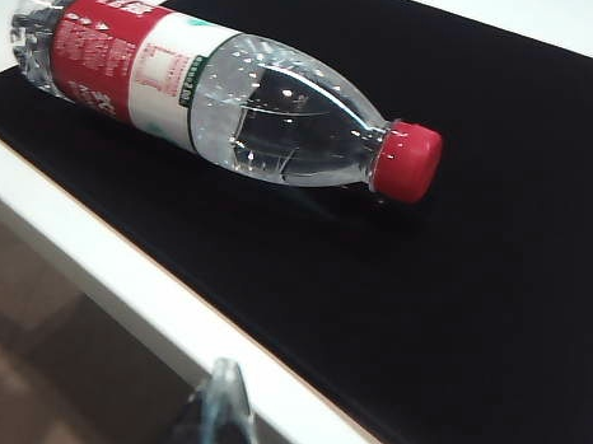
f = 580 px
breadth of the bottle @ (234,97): 5.8 centimeters
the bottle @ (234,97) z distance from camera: 24.6 centimeters
